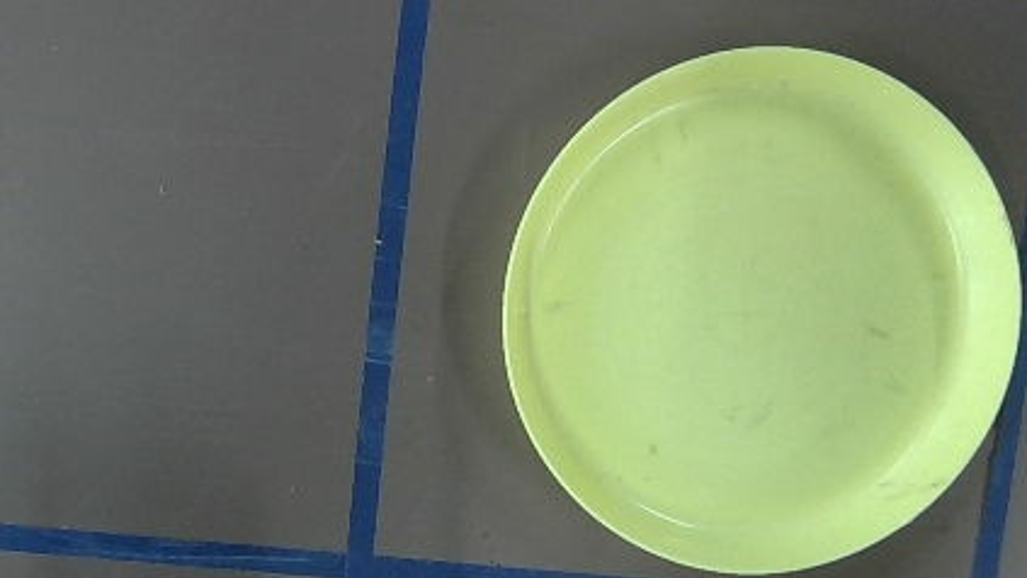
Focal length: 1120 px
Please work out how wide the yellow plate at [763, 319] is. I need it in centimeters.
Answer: 18.3 cm.
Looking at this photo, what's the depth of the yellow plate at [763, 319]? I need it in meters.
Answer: 0.405 m.
